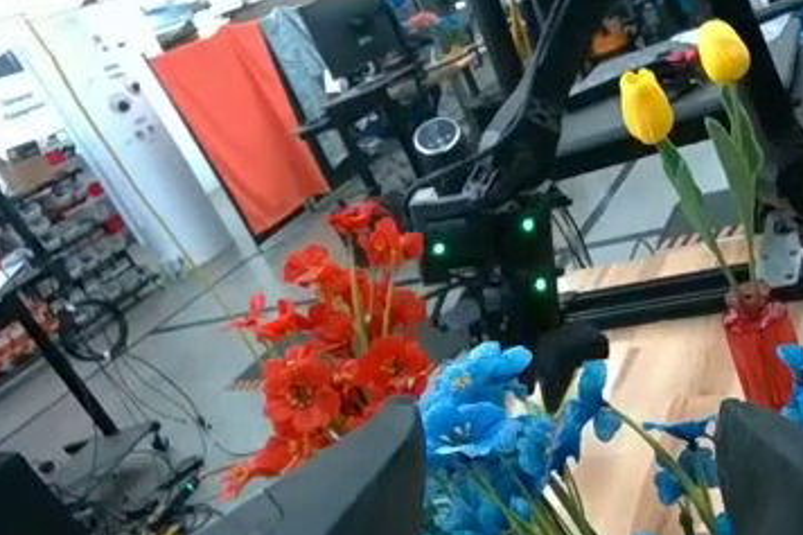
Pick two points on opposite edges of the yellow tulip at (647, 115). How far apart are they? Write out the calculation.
True size ≈ 4.9 cm
Edge pixels: (632, 70), (657, 143)
Size in the image = √((657 - 632)² + (143 - 70)²) = 77 px
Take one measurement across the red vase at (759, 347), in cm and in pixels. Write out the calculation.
True size ≈ 5.0 cm
Edge pixels: (731, 356), (794, 337)
Size in the image = √((794 - 731)² + (356 - 337)²) = 66 px
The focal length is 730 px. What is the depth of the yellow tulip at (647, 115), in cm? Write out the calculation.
Distance = focal length × true size / size in the image = 730 × 4.9 / 77 = 46.5 cm
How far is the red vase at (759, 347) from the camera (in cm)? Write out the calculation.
Distance = focal length × true size / size in the image = 730 × 5.0 / 66 = 55.3 cm
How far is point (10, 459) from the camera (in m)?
2.295
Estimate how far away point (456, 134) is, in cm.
176.1
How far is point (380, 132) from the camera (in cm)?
481.9
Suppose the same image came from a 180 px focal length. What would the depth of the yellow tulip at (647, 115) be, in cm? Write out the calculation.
Distance = focal length × true size / size in the image = 180 × 4.9 / 77 = 11.5 cm
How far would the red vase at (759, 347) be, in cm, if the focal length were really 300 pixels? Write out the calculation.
Distance = focal length × true size / size in the image = 300 × 5.0 / 66 = 22.7 cm
